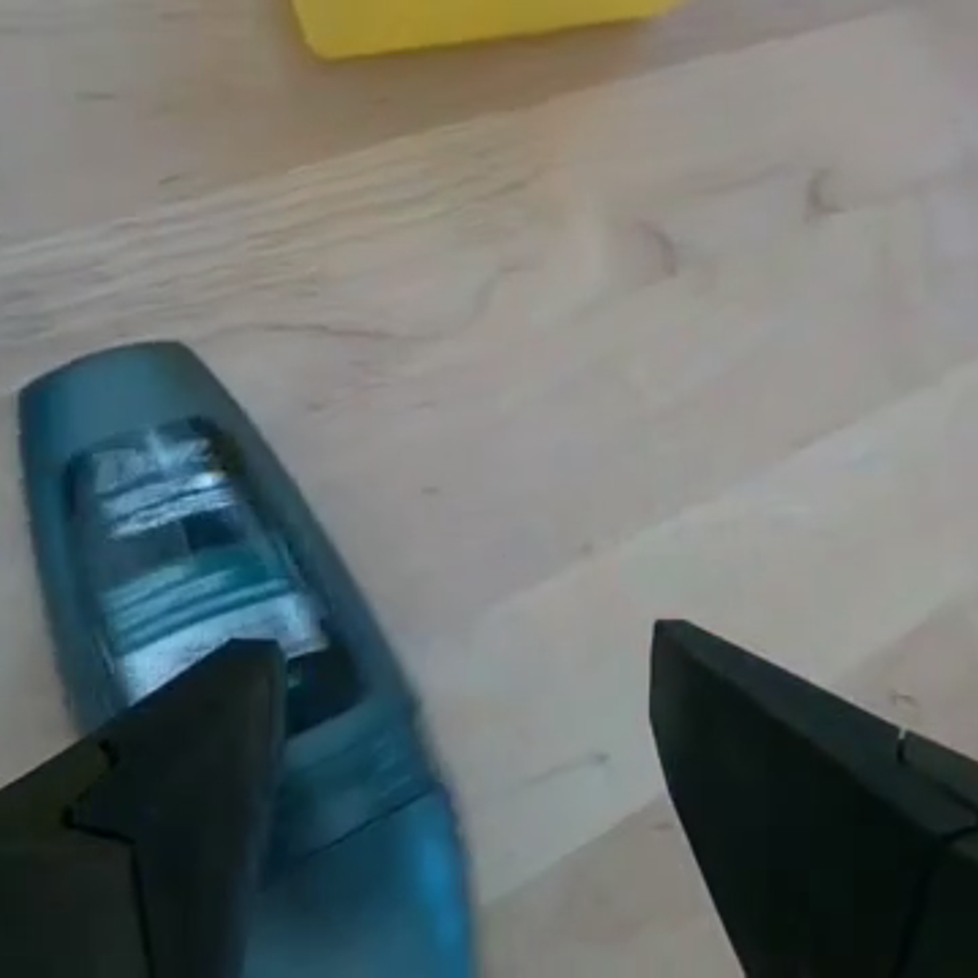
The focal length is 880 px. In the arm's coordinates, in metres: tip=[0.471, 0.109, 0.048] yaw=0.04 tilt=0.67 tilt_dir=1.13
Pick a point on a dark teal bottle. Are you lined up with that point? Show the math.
Dark teal bottle: pixel (202, 585)
Going straight down, the gripper lands at: (401, 660)
Offset right in the image ≈ -0.030 m
Offset up in the image ≈ 0.009 m
Image right, in the arm's axes = (cos(yaw), sin(yaw)) = (cos(0.04), sin(0.04)) = (0.999, 0.040)
Image up, in the arm's axes = (-sin(yaw), cos(yaw)) = (-0.040, 0.999)
Move = offset right × image right + offset up × image up = -0.030 × (0.999, 0.040) + 0.009 × (-0.040, 0.999) = (-0.030, 0.008) m
Goal = tip + move = (0.471, 0.109) + (-0.030, 0.008) = (0.441, 0.117) m
Distance to move = √((-0.030)² + 0.008²) = 0.031 m
Lined up (within 0.02 m)? 0.031 ≥ 0.02, so no
